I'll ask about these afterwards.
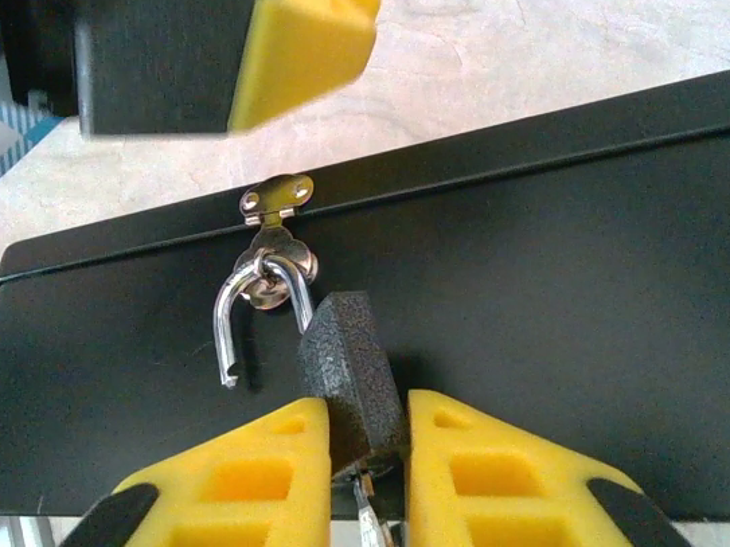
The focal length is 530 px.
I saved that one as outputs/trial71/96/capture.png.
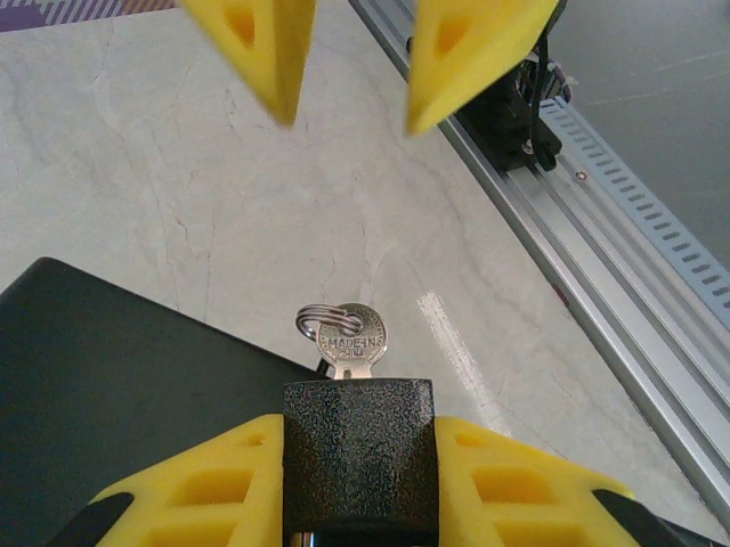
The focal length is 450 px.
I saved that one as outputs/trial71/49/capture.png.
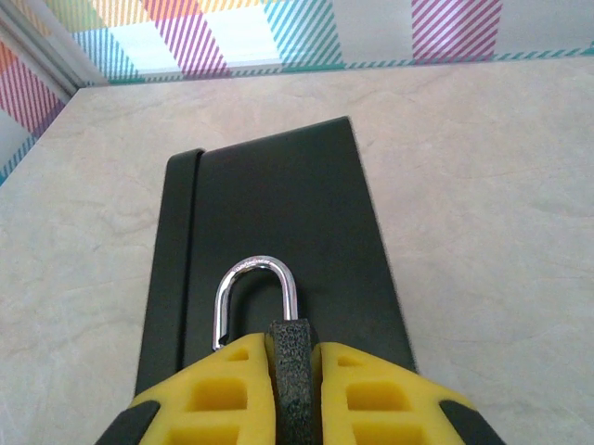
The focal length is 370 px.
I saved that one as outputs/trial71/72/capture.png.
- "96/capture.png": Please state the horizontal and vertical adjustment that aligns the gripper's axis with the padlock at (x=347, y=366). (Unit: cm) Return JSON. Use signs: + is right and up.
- {"right_cm": -0.4, "up_cm": 1.5}
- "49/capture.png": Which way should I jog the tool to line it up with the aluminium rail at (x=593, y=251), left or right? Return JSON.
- {"estimate": "right"}
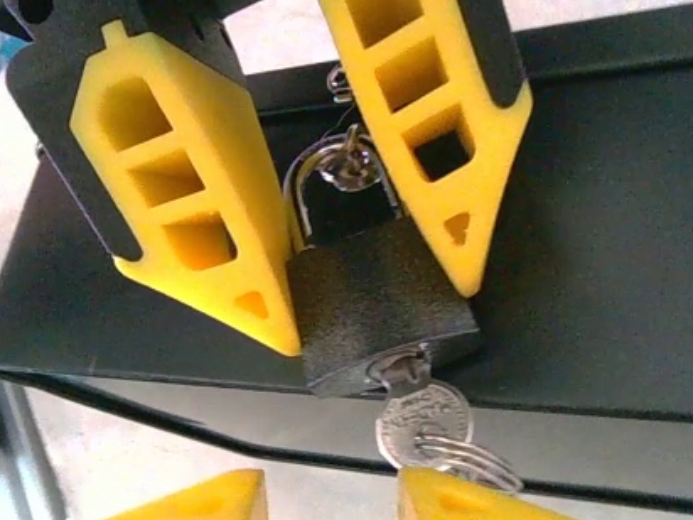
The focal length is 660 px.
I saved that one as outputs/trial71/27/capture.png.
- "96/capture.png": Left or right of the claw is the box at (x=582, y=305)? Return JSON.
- {"estimate": "right"}
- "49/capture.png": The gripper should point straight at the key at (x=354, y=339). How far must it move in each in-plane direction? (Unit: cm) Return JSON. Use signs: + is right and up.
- {"right_cm": -0.2, "up_cm": 1.4}
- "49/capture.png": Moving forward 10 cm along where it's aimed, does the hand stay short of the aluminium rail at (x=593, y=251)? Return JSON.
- {"estimate": true}
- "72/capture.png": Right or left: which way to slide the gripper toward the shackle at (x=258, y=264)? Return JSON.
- {"estimate": "left"}
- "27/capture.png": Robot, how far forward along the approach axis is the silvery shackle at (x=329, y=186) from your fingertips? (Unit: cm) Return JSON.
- {"estimate_cm": 7.0}
